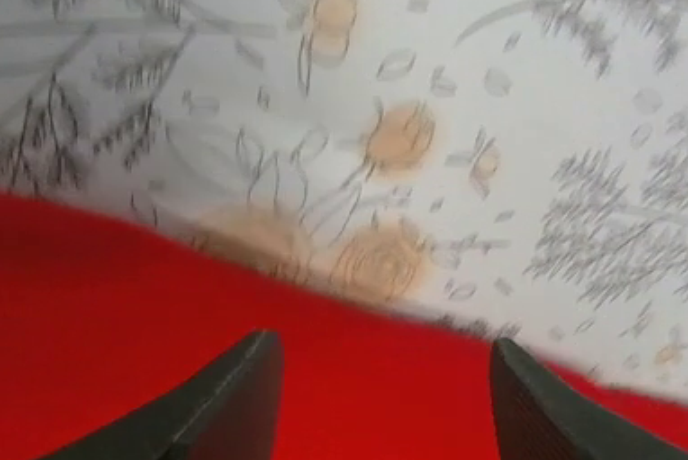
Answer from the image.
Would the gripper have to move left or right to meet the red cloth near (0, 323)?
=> left
